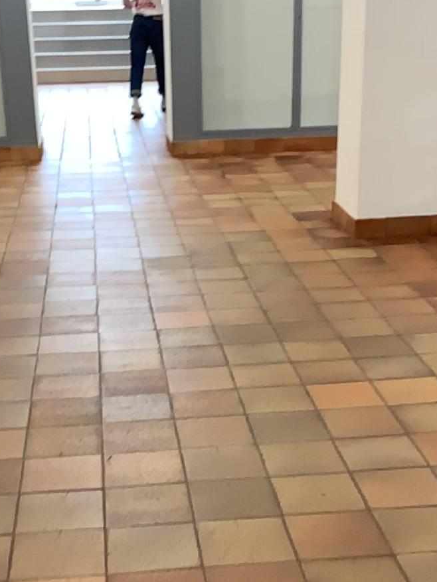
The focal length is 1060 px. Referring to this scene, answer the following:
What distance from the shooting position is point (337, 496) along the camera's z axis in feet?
10.1

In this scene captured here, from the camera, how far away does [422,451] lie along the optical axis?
3.36 m

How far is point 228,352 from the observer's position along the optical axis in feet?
14.0

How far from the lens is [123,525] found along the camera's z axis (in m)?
2.92

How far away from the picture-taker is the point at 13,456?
3363mm

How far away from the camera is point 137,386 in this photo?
3.93 metres

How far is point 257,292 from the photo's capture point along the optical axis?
16.4 ft
